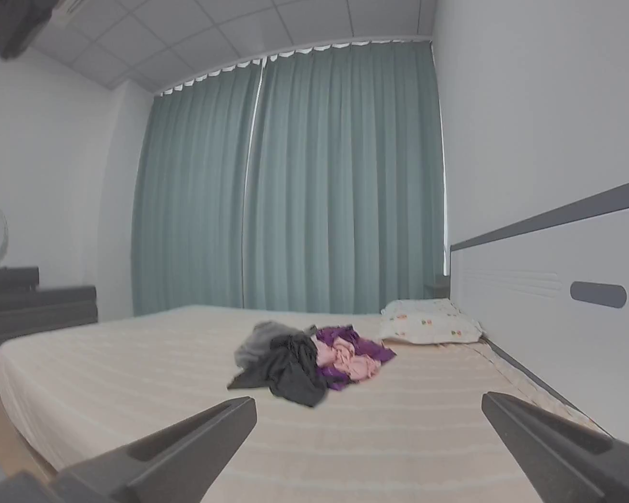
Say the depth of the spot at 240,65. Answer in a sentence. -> Looking through the camera, the spot at 240,65 is about 244.2 cm away.
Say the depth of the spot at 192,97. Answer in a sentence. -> Looking through the camera, the spot at 192,97 is about 260.7 cm away.
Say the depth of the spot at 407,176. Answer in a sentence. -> Looking through the camera, the spot at 407,176 is about 187.2 cm away.
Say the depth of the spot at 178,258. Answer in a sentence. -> Looking through the camera, the spot at 178,258 is about 247.7 cm away.
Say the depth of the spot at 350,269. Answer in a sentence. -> Looking through the camera, the spot at 350,269 is about 196.3 cm away.
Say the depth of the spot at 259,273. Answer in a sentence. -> Looking through the camera, the spot at 259,273 is about 219.1 cm away.
